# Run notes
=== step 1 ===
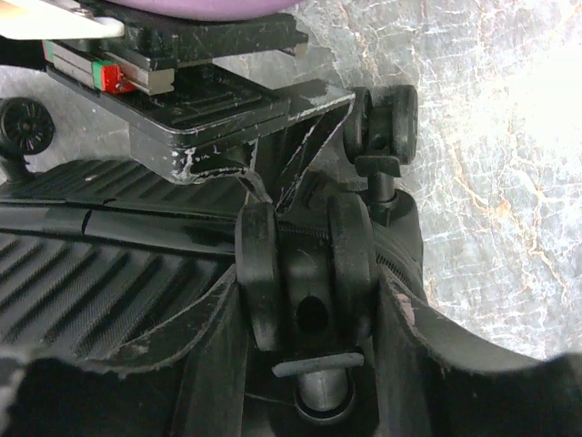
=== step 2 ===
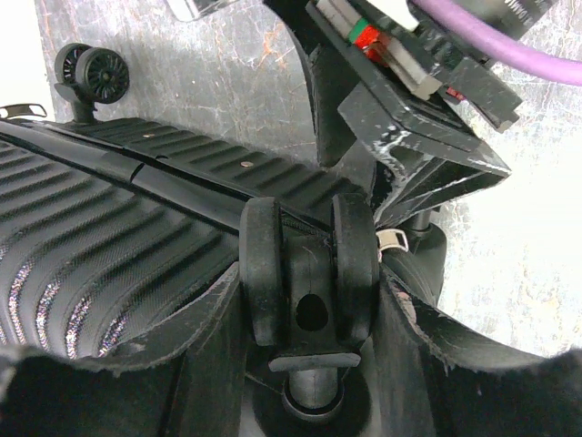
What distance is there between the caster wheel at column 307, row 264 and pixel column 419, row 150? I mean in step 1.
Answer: I'd say 19.7cm.
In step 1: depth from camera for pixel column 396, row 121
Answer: Depth: 23.3cm.
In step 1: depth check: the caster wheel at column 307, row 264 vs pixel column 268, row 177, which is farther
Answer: Pixel column 268, row 177.
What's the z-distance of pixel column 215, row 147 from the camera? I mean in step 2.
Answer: 32.7cm.
